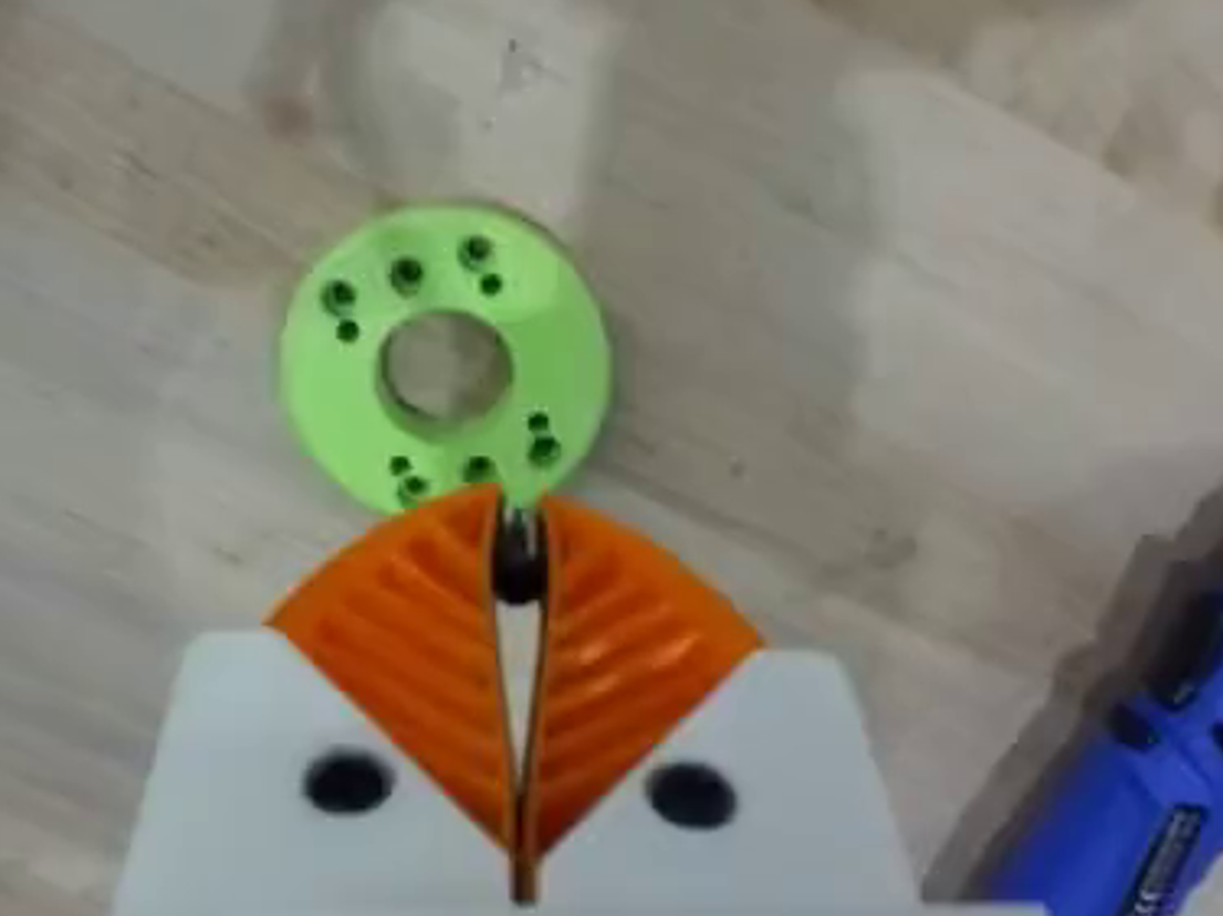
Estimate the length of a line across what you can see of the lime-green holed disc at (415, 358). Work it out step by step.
Physical span: about 8.8 cm
Endpoints: (282, 358), (608, 358)
Span in the image = 608 - 282 = 326 px
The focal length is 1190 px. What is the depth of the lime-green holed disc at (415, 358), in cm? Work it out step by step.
Depth = focal length * physical span / span in the image = 1190 * 8.8 / 326 = 32.1 cm
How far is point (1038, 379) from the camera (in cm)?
34.0
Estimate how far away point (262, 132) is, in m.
0.319
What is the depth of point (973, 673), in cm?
37.4
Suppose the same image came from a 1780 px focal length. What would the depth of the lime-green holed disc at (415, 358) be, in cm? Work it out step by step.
Depth = focal length * physical span / span in the image = 1780 * 8.8 / 326 = 48.0 cm
